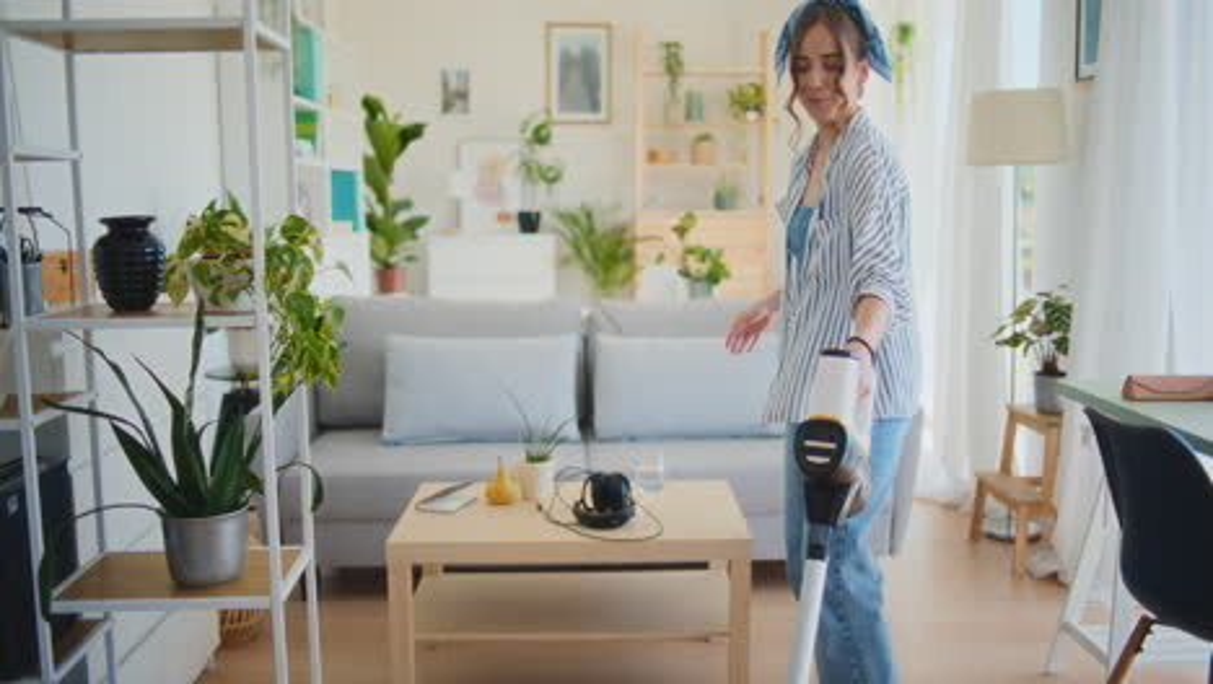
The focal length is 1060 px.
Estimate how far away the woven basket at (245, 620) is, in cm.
270.1
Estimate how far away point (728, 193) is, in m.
6.453
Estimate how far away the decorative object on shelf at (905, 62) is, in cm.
464.1
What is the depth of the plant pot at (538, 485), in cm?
252.3
